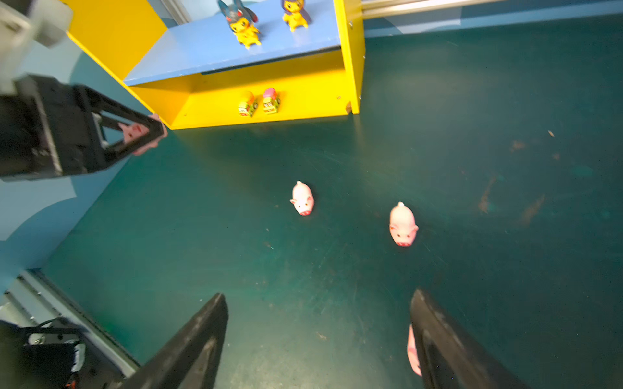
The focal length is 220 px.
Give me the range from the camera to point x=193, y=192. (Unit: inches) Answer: 18.3 inches
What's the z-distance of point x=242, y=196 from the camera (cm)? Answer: 41.9 centimeters
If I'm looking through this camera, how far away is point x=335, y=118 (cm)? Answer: 45.2 centimeters
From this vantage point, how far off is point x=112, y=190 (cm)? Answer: 55.2 centimeters
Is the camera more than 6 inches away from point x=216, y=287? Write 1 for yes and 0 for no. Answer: 1
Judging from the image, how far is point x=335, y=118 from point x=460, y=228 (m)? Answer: 0.285 meters
